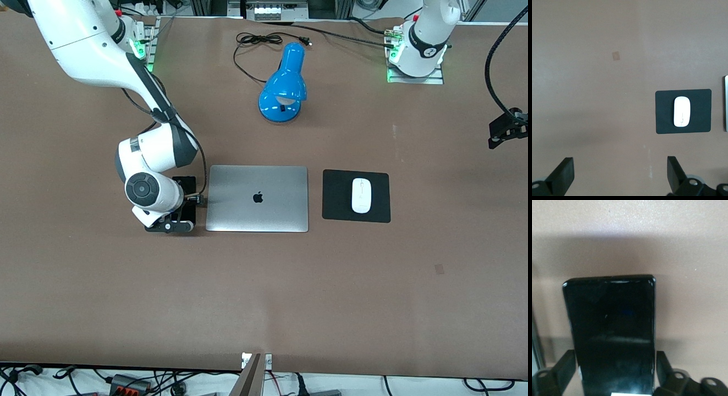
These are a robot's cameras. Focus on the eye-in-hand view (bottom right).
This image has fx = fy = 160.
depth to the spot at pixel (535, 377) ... 4.1 inches
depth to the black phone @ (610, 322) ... 4.8 inches
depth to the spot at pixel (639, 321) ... 4.8 inches
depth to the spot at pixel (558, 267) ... 4.8 inches
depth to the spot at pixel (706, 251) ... 4.7 inches
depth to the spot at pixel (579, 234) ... 4.5 inches
